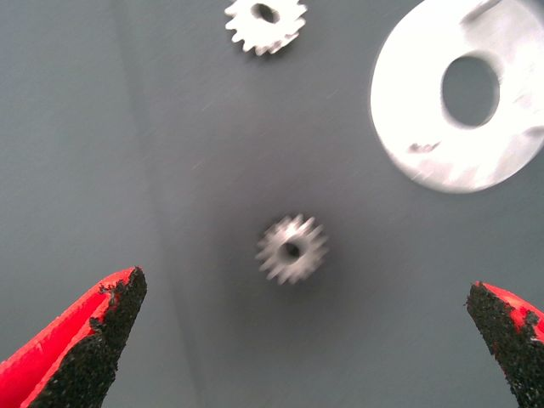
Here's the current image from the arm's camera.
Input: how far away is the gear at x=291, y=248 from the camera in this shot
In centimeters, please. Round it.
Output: Maybe 23 cm.
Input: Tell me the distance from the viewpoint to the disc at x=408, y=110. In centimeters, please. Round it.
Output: The depth is 22 cm.
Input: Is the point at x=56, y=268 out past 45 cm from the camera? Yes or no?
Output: no
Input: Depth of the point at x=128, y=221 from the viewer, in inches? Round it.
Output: 9 in.
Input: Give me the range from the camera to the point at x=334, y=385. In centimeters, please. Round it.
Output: Around 25 cm.
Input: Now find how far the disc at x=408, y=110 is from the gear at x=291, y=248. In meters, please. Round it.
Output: Around 0.12 m.
